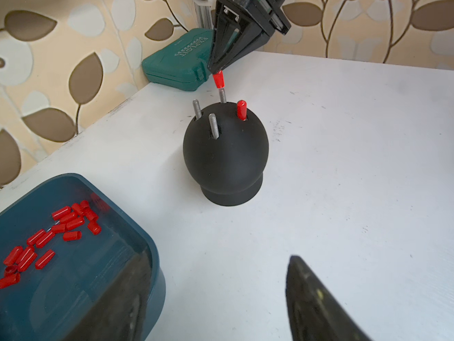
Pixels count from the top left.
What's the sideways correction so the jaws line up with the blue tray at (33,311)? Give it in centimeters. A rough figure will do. About 22 centimeters to the left.
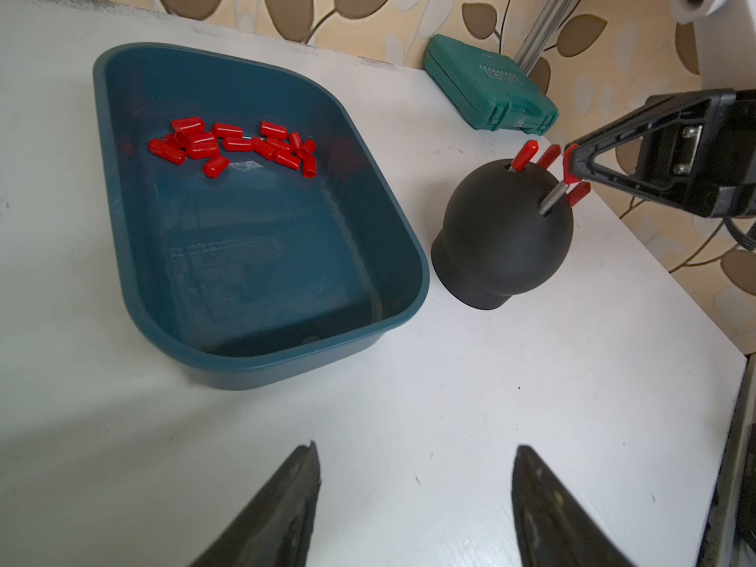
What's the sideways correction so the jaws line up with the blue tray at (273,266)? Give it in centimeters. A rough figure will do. About 11 centimeters to the left.
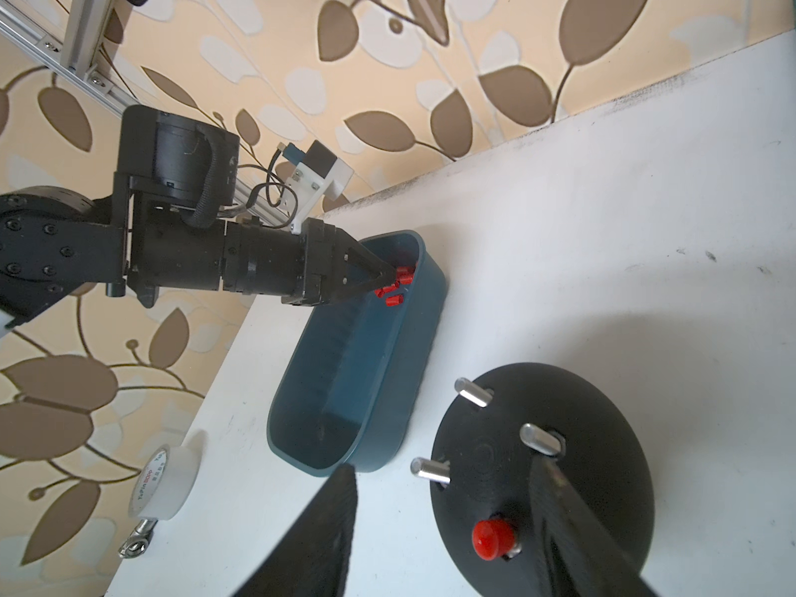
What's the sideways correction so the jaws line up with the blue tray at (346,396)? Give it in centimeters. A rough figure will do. About 12 centimeters to the left.
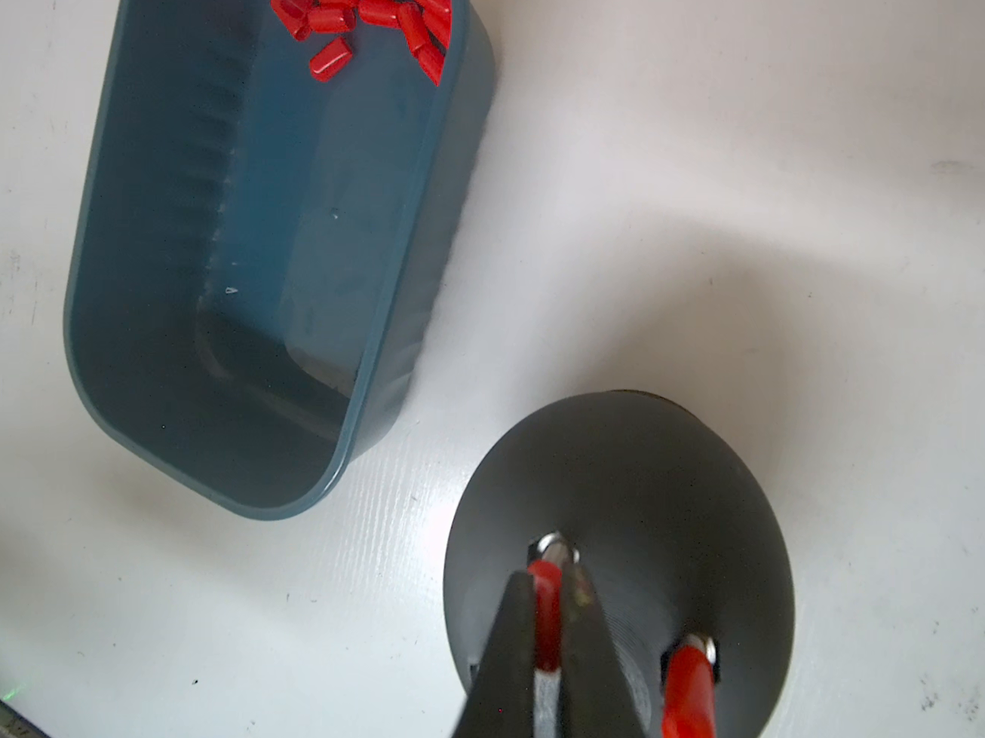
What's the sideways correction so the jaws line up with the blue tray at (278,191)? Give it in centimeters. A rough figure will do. About 15 centimeters to the left.
